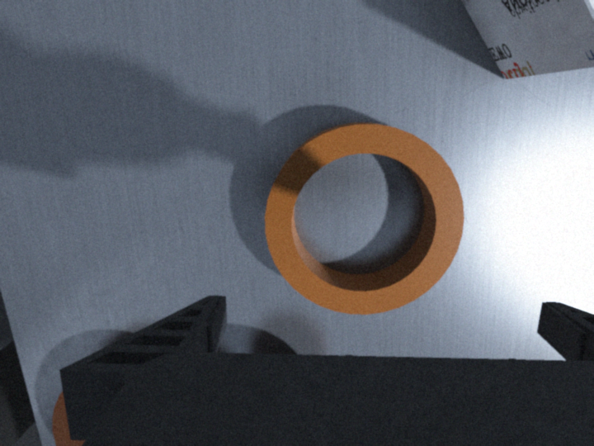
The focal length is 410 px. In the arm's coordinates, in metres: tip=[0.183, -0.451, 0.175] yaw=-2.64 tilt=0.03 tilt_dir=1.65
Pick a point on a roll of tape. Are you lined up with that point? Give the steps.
Roll of tape: pixel (394, 277)
Where the gripper would land: (354, 230)
Offset right in the image ≈ 0.022 m
Offset up in the image ≈ -0.022 m
Image right, in the arm's axes = (cos(yaw), sin(yaw)) = (cos(-2.64), sin(-2.64)) = (-0.877, -0.481)
Image up, in the arm's axes = (-sin(yaw), cos(yaw)) = (0.481, -0.877)
Move = offset right * image right + offset up * image up = 0.022 * (-0.877, -0.481) + (-0.022) * (0.481, -0.877) = (-0.030, 0.009) m
Target = tip + move = (0.183, -0.451) + (-0.030, 0.009) = (0.153, -0.442) m
Length of the move = sqrt((-0.030)^2 + 0.009^2) = 0.031 m
Lined up (within 0.02 m)? 0.031 >= 0.02, so no
